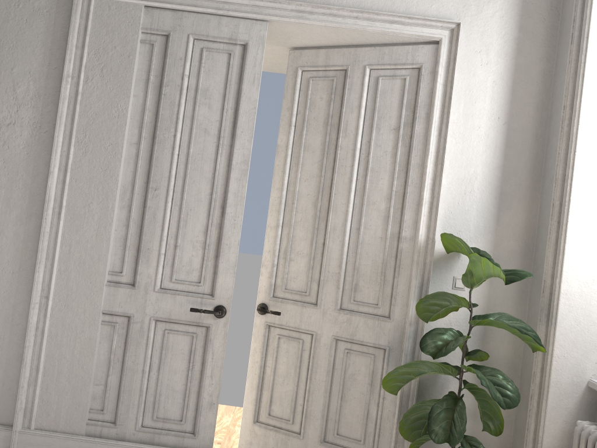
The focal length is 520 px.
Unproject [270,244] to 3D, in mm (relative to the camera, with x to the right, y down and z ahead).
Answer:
(-195, 112, 3569)

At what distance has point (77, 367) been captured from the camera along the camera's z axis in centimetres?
316

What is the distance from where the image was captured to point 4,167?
321 cm

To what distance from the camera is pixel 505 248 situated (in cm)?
315

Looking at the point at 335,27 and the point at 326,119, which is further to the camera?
the point at 326,119

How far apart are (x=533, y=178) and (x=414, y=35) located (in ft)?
3.75

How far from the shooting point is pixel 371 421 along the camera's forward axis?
3215 millimetres

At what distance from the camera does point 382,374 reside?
321cm

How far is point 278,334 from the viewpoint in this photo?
3.51m

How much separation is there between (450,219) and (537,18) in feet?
4.44

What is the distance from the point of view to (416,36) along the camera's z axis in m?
3.19

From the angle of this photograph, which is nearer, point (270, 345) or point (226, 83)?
point (226, 83)

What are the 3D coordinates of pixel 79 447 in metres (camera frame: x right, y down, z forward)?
(-1.32, 1.32, 3.12)

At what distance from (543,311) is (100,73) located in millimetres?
2977

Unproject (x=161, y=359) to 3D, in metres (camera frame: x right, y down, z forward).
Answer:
(-0.85, 0.81, 3.19)

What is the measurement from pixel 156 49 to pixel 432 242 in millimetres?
2094

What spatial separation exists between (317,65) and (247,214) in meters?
41.5

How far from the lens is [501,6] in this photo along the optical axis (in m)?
3.20

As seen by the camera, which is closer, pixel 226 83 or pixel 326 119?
pixel 226 83

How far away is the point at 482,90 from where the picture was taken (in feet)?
10.4

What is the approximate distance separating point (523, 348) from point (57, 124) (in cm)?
314
